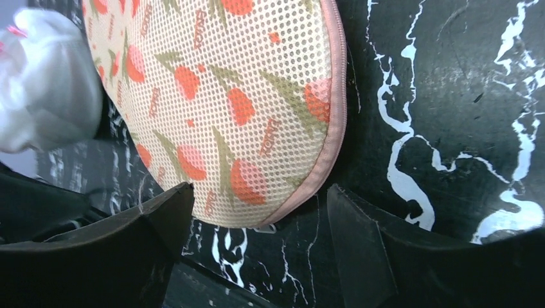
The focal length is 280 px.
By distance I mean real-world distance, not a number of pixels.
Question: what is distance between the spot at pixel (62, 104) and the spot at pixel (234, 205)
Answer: 26.9 centimetres

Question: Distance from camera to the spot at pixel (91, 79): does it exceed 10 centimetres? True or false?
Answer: true

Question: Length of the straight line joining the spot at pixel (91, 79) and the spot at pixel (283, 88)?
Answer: 29.4 centimetres

